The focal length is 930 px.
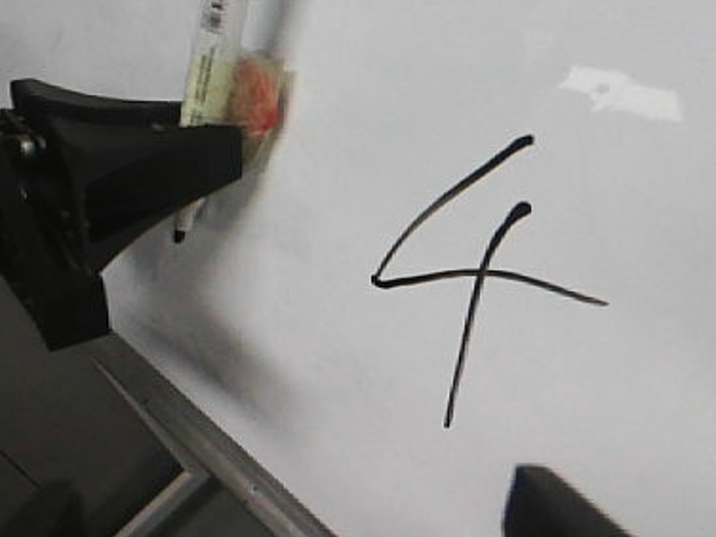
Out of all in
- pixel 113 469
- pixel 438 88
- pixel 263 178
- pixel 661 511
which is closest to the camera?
pixel 661 511

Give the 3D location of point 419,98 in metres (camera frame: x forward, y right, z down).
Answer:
(0.293, 0.019, -0.053)

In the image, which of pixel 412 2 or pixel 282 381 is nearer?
pixel 412 2

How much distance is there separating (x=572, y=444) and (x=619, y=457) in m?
0.015

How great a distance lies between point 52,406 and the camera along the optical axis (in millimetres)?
1243

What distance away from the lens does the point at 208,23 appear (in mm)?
322

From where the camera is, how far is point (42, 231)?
0.965ft

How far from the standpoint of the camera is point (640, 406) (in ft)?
0.806

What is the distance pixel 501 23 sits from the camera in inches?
10.54

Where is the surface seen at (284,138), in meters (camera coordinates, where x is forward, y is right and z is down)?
(0.344, -0.027, -0.048)

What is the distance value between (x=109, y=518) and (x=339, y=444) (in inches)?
45.83

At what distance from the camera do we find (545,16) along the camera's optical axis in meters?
0.257

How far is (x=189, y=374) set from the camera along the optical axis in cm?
41.3

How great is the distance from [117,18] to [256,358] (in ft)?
0.556

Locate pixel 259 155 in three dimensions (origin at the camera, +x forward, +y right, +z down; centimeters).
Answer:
(35.6, -3.8, -4.3)

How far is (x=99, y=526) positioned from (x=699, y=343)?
1.301m

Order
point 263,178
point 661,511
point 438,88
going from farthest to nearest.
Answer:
1. point 263,178
2. point 438,88
3. point 661,511

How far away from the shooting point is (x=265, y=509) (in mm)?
372

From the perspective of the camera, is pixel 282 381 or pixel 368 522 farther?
pixel 282 381

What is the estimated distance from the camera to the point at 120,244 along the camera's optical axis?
31.7cm

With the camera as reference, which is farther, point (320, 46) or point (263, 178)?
point (263, 178)

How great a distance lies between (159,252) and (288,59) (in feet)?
0.411

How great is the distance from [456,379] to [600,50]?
0.351 feet
